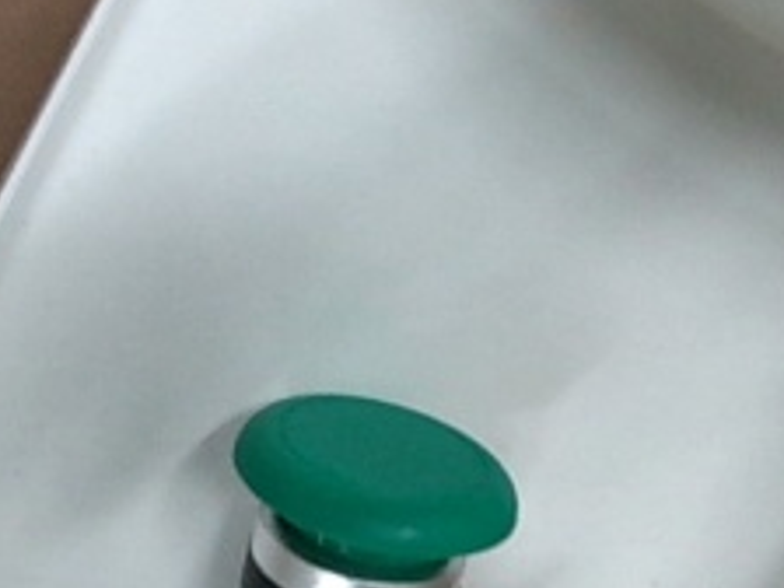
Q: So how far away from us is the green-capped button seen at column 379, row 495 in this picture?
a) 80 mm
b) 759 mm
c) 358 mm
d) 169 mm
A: d) 169 mm
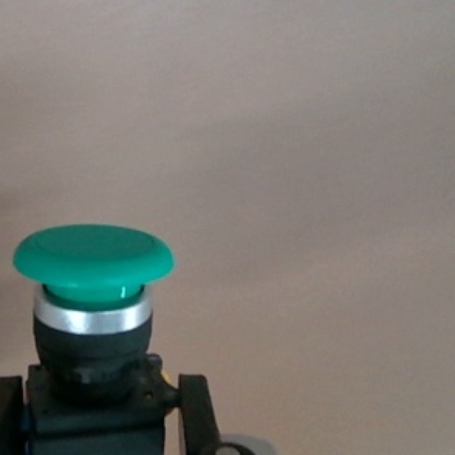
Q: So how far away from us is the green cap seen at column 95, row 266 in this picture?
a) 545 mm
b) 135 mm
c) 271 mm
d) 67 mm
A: b) 135 mm
